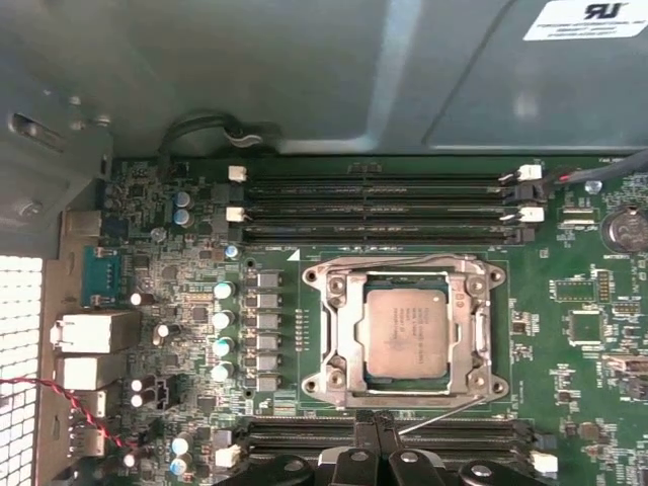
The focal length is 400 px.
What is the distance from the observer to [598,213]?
0.206 meters

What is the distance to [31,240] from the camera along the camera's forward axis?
0.554ft

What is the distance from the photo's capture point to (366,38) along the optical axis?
118 millimetres

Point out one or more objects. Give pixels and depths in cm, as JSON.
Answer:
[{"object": "green motherboard", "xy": [540, 349], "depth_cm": 20.1}, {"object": "lowered cpu cover", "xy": [344, 340], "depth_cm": 19.8}, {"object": "grey metal case wall", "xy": [304, 72], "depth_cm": 13.9}]

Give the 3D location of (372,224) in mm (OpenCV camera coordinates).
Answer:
(24, -12, 207)

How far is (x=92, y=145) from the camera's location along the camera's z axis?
0.541 feet

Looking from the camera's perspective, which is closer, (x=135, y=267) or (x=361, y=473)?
(x=361, y=473)

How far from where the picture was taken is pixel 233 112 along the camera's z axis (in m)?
0.172

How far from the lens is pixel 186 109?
6.54 inches

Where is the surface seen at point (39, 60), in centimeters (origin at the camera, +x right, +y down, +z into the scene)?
(-8.9, -5.9, 12.5)

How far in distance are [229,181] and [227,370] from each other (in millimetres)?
96

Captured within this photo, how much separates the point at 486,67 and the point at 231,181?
129 millimetres

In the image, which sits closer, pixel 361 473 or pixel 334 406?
pixel 361 473

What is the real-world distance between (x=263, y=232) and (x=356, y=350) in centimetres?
7.6

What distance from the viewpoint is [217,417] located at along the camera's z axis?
204mm

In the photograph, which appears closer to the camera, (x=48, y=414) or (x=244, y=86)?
(x=244, y=86)

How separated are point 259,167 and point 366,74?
0.091m

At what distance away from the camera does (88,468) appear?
19.5 cm
